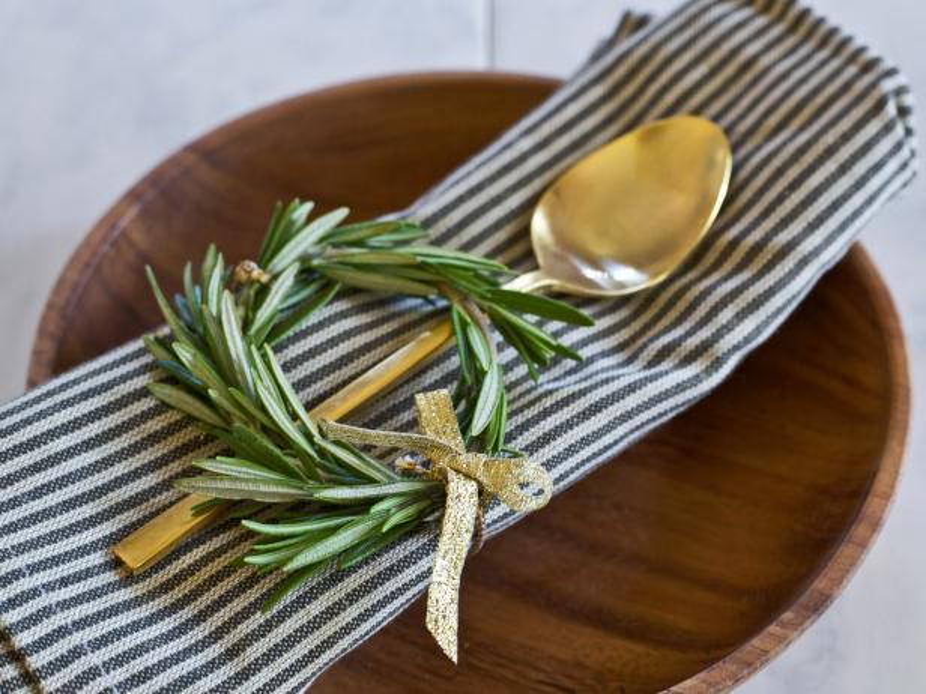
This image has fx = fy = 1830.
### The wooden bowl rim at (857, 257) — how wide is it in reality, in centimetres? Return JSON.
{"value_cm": 23.3}

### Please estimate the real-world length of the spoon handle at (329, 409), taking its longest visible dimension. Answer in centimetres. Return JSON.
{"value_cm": 13.4}

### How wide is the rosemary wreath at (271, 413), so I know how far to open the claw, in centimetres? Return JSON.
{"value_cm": 9.6}

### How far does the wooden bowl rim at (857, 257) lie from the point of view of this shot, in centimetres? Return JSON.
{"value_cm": 54.8}

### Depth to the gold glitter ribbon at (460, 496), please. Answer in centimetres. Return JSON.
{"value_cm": 44.9}

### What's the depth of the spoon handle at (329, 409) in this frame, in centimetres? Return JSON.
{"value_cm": 48.3}

